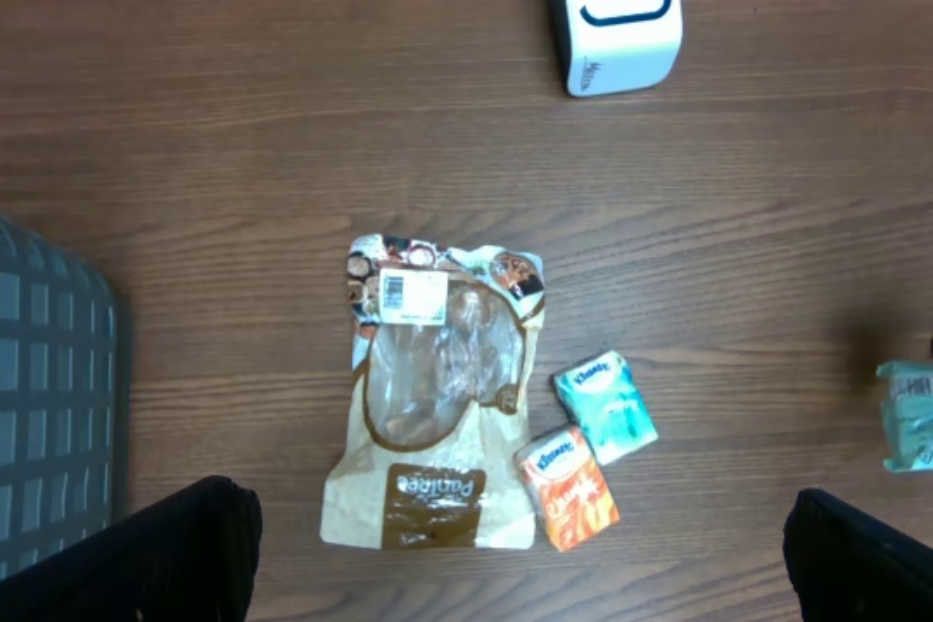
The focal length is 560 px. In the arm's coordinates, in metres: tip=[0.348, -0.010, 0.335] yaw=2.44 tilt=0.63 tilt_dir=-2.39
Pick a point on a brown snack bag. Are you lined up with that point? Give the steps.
Brown snack bag: at (424, 484)
Going straight down, the gripper lands at: (478, 430)
Offset right in the picture ≈ -0.038 m
Offset up in the picture ≈ -0.039 m
Picture right, in the arm's axes = (cos(yaw), sin(yaw)) = (cos(2.44), sin(2.44)) = (-0.764, 0.645)
Picture up, in the arm's axes = (-sin(yaw), cos(yaw)) = (-0.645, -0.764)
Move = offset right × picture right + offset up × picture up = -0.038 × (-0.764, 0.645) + (-0.039) × (-0.645, -0.764) = (0.054, 0.005) m
Target = tip + move = (0.348, -0.010) + (0.054, 0.005) = (0.402, -0.005) m
Length of the move = √(0.054² + 0.005²) = 0.054 m
Lined up (within 0.02 m)? 0.054 ≥ 0.02, so no
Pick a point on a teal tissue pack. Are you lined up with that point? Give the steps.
Teal tissue pack: at (596, 389)
Going straight down, the gripper lands at: (478, 430)
Offset right in the picture ≈ 0.086 m
Offset up in the picture ≈ 0.030 m
Picture right, in the arm's axes = (cos(yaw), sin(yaw)) = (cos(2.44), sin(2.44)) = (-0.764, 0.645)
Picture up, in the arm's axes = (-sin(yaw), cos(yaw)) = (-0.645, -0.764)
Move = offset right × picture right + offset up × picture up = 0.086 × (-0.764, 0.645) + 0.030 × (-0.645, -0.764) = (-0.085, 0.033) m
Target = tip + move = (0.348, -0.010) + (-0.085, 0.033) = (0.263, 0.023) m
Length of the move = √((-0.085)² + 0.033²) = 0.091 m
Lined up (within 0.02 m)? 0.091 ≥ 0.02, so no
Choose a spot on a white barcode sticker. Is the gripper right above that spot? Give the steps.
White barcode sticker: at (412, 287)
Going straight down, the gripper lands at: (478, 430)
Offset right in the picture ≈ -0.052 m
Offset up in the picture ≈ 0.102 m
Picture right, in the arm's axes = (cos(yaw), sin(yaw)) = (cos(2.44), sin(2.44)) = (-0.764, 0.645)
Picture up, in the arm's axes = (-sin(yaw), cos(yaw)) = (-0.645, -0.764)
Move = offset right × picture right + offset up × picture up = -0.052 × (-0.764, 0.645) + 0.102 × (-0.645, -0.764) = (-0.026, -0.111) m
Target = tip + move = (0.348, -0.010) + (-0.026, -0.111) = (0.322, -0.121) m
Length of the move = √((-0.026)² + (-0.111)²) = 0.114 m
Lined up (within 0.02 m)? 0.114 ≥ 0.02, so no
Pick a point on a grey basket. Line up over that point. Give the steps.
Grey basket: at (44, 310)
Going straight down, the gripper lands at: (478, 430)
Offset right in the picture ≈ -0.247 m
Offset up in the picture ≈ 0.066 m
Picture right, in the arm's axes = (cos(yaw), sin(yaw)) = (cos(2.44), sin(2.44)) = (-0.764, 0.645)
Picture up, in the arm's axes = (-sin(yaw), cos(yaw)) = (-0.645, -0.764)
Move = offset right × picture right + offset up × picture up = -0.247 × (-0.764, 0.645) + 0.066 × (-0.645, -0.764) = (0.146, -0.210) m
Target = tip + move = (0.348, -0.010) + (0.146, -0.210) = (0.494, -0.220) m
Length of the move = √(0.146² + (-0.210)²) = 0.256 m
Lined up before the move (within 0.02 m)? 0.256 ≥ 0.02, so no
